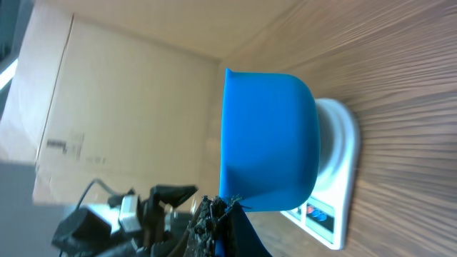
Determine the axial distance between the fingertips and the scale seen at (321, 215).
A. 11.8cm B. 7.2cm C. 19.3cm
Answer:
C
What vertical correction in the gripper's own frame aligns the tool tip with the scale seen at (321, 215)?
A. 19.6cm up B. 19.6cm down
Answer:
B
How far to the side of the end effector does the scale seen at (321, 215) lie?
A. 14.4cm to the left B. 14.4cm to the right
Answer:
B
